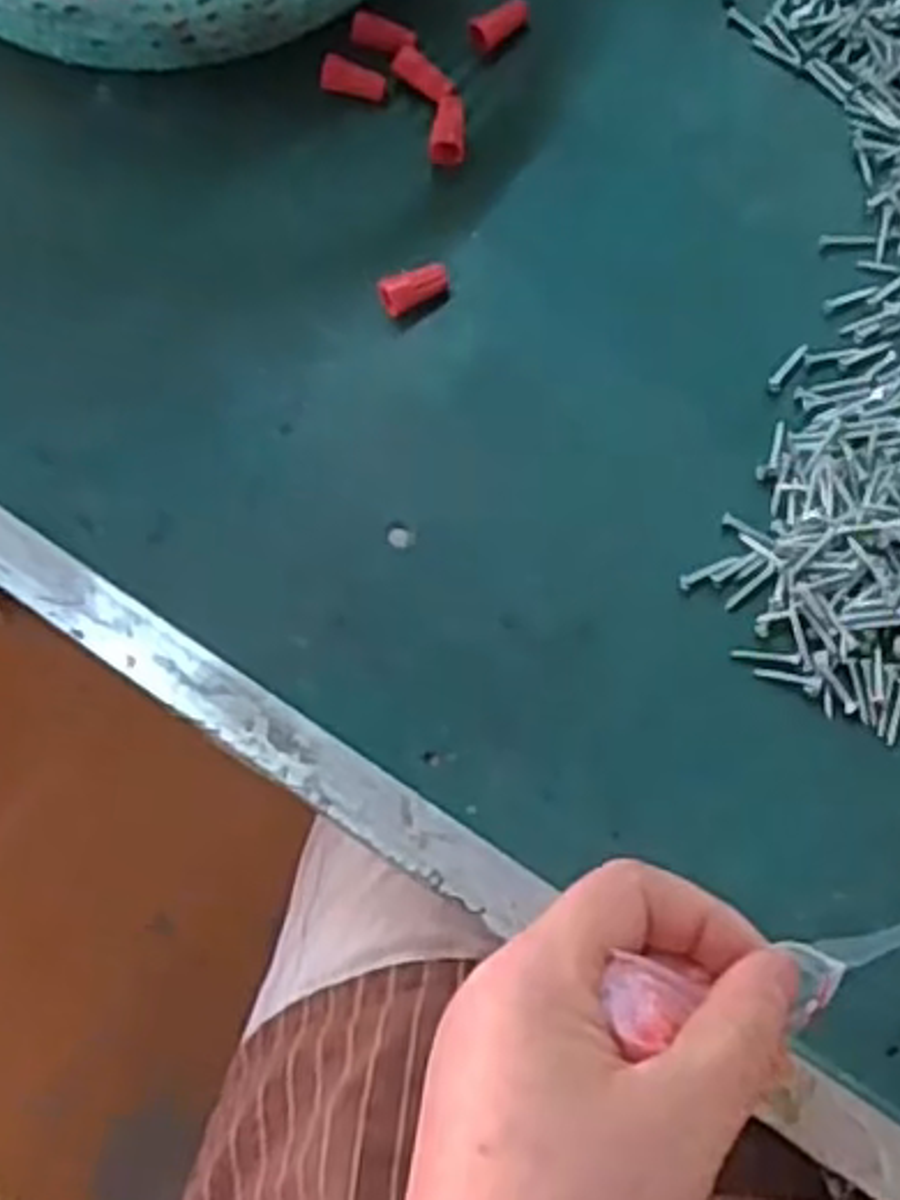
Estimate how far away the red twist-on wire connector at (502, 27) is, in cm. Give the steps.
Edges: (471, 41), (529, 12)
Actual size: about 2.3 cm
Size in the image = sqrt((529 - 471)^2 + (41 - 12)^2) = 65 px
Focal length: about 1300 px
Distance from the camera = focal length * actual size / size in the image = 1300 * 2.3 / 65 = 46.0 cm
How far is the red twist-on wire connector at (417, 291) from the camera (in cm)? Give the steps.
Edges: (379, 302), (450, 280)
Actual size: about 2.5 cm
Size in the image = sqrt((450 - 379)^2 + (302 - 280)^2) = 74 px
Distance from the camera = focal length * actual size / size in the image = 1300 * 2.5 / 74 = 43.9 cm
